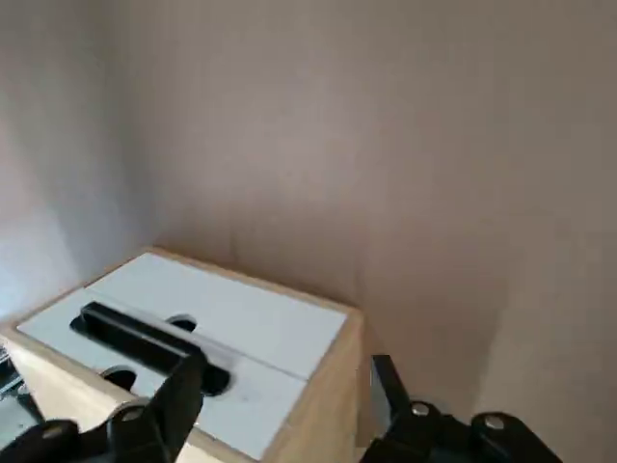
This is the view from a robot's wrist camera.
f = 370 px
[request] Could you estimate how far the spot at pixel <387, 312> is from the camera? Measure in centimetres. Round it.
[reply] I'd say 41 centimetres.
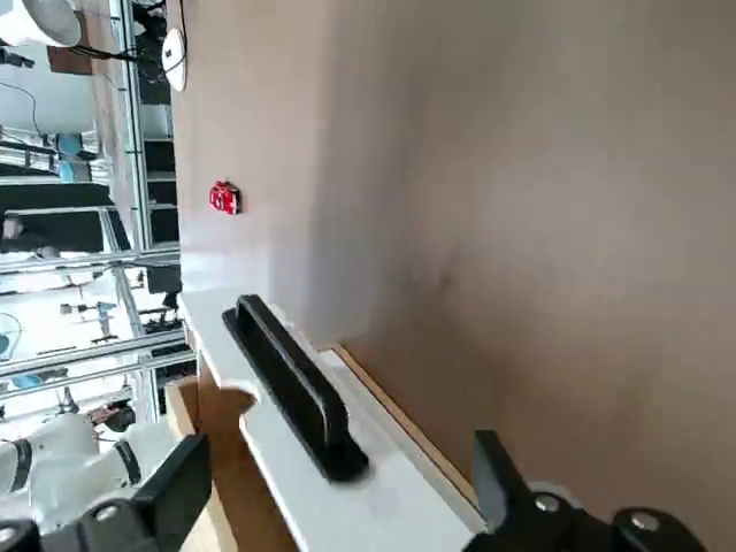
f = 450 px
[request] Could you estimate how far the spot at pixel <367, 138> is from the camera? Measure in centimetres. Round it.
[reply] I'd say 45 centimetres.
